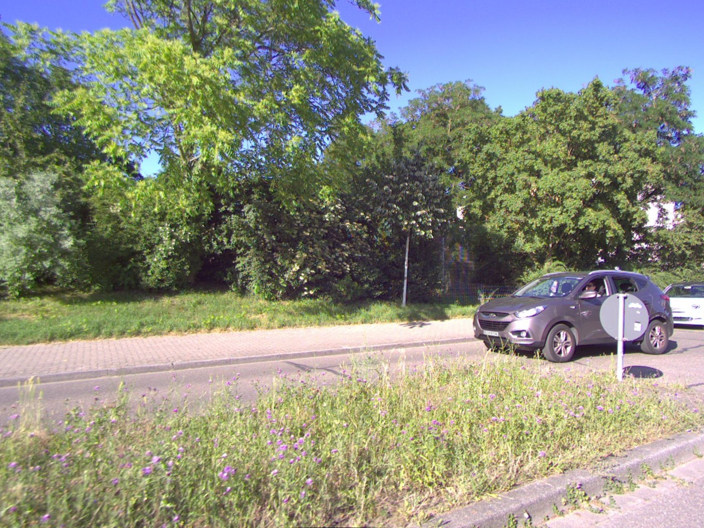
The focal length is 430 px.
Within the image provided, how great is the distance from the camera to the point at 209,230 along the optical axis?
44.9 ft

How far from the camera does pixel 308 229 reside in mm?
14910

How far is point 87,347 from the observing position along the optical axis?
8.27 m

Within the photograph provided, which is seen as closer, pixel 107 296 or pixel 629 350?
pixel 629 350

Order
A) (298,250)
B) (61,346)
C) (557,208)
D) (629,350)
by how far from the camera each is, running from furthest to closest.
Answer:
(557,208) → (298,250) → (629,350) → (61,346)

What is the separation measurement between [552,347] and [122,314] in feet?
34.4

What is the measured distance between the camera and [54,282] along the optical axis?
502 inches

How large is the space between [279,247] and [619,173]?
585 inches

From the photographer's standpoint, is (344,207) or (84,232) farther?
(344,207)

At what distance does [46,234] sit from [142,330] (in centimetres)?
378

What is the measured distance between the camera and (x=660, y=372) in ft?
22.5

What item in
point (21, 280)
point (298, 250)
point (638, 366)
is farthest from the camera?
point (298, 250)

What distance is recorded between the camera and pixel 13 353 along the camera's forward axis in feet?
25.0

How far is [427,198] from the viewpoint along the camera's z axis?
15397mm

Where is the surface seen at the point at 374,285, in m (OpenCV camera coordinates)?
(0.89, 0.84, 17.34)

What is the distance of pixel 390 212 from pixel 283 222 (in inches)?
147

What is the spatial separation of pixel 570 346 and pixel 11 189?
1343 cm

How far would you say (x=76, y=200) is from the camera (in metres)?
14.4

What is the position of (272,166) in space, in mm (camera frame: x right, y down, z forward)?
(-2061, -2430, 11134)

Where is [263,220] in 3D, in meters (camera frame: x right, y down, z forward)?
(-2.90, -1.38, 14.15)

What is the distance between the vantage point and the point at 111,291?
1255cm

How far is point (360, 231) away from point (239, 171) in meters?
4.62

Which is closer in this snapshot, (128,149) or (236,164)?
(128,149)
